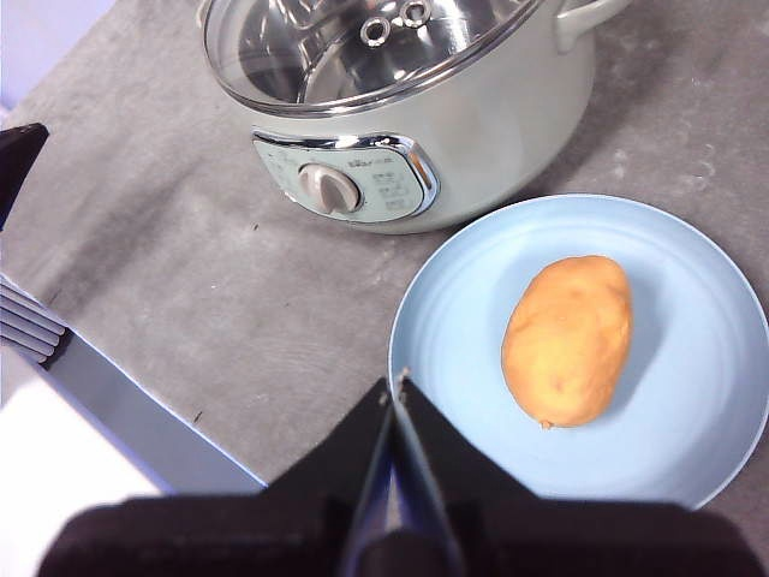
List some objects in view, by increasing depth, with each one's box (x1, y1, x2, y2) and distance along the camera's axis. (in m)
- orange potato: [501, 256, 632, 428]; 0.264 m
- electric cooking pot: [199, 0, 630, 233]; 0.284 m
- light blue plate: [389, 195, 769, 507]; 0.285 m
- clear glass lid: [204, 0, 543, 117]; 0.415 m

